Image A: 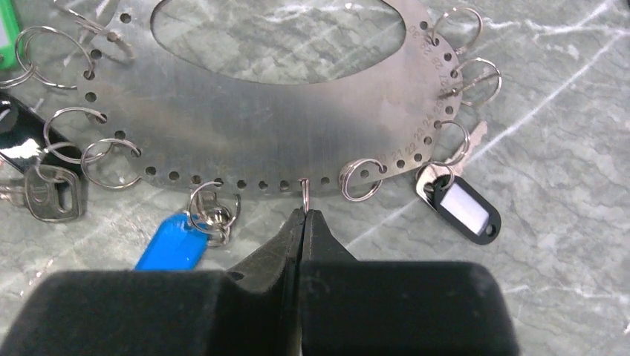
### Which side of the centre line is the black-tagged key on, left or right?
Left.

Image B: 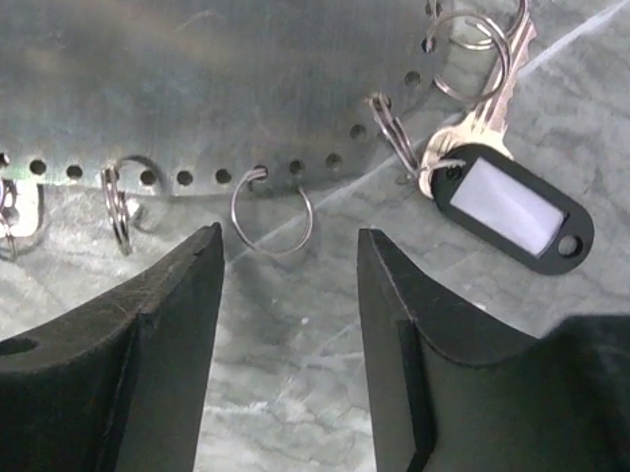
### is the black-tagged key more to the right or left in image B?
Right.

